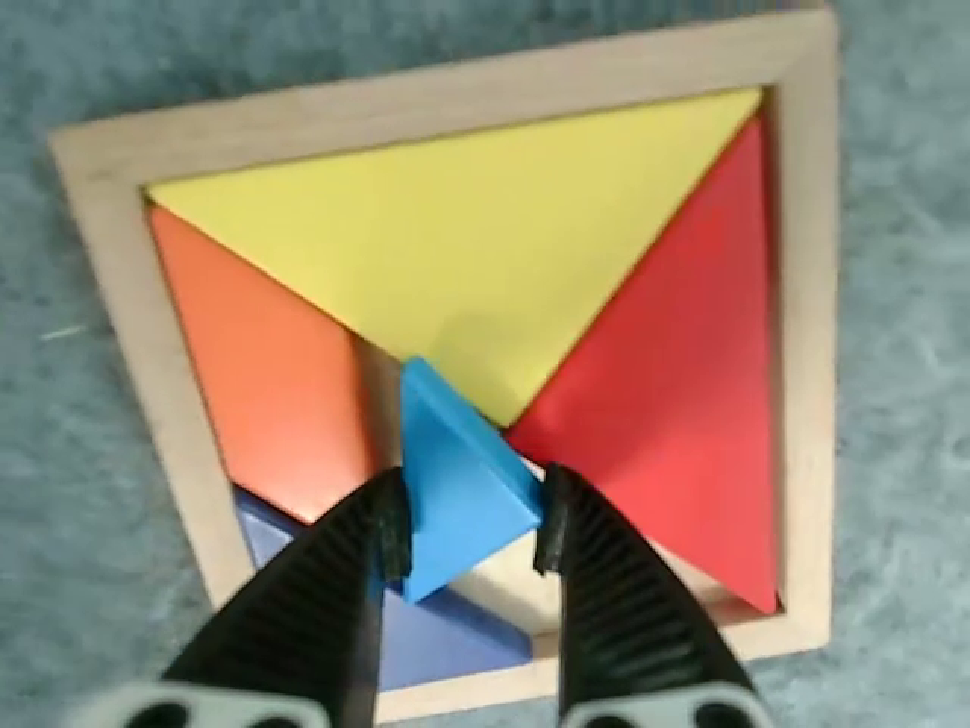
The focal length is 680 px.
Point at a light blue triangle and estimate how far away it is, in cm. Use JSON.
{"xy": [456, 492], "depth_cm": 11.2}
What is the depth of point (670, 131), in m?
0.108
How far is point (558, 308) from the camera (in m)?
0.115
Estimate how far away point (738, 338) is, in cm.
12.0
